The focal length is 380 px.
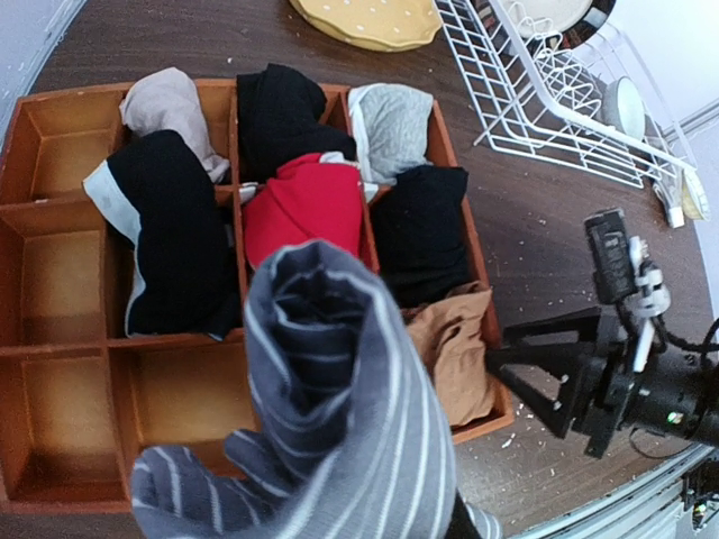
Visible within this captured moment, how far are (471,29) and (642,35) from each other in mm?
383

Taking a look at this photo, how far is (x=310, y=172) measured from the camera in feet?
0.68

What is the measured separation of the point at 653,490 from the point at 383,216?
529mm

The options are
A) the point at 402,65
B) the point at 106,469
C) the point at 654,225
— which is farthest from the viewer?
the point at 654,225

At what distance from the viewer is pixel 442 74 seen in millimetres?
389

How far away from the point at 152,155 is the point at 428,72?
1.067 ft

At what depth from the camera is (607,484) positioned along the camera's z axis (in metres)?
0.34

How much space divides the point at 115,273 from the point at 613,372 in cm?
29.5

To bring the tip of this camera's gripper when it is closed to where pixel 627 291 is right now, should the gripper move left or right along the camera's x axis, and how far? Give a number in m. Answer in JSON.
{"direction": "right", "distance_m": 0.147}

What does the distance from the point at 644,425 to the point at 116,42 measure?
52.6cm

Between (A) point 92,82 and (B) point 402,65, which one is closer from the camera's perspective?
(A) point 92,82

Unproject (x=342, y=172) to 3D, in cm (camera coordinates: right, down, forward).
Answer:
(-1.7, -6.4, 21.6)

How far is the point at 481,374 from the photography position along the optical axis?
0.25 meters

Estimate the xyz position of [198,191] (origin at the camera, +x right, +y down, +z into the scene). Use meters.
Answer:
(-0.092, -0.048, 0.184)

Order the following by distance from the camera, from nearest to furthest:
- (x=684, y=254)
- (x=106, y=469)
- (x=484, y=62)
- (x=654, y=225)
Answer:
(x=106, y=469) < (x=484, y=62) < (x=654, y=225) < (x=684, y=254)

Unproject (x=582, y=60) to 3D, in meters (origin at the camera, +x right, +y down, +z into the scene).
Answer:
(0.391, -0.406, 0.540)

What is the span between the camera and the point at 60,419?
174 mm

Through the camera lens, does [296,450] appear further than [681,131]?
No

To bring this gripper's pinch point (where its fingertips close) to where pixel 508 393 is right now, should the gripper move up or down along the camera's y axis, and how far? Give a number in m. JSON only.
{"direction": "down", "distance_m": 0.031}

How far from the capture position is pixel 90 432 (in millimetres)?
181

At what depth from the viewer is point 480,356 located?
250 millimetres

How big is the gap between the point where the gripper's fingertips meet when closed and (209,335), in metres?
0.13

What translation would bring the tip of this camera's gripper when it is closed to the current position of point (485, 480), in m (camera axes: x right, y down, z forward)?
(0.098, 0.118, 0.189)

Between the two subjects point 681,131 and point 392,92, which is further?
point 681,131

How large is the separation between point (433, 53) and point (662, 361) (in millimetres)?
402

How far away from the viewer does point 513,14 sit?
0.39m

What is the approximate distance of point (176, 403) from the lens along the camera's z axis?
0.21 m
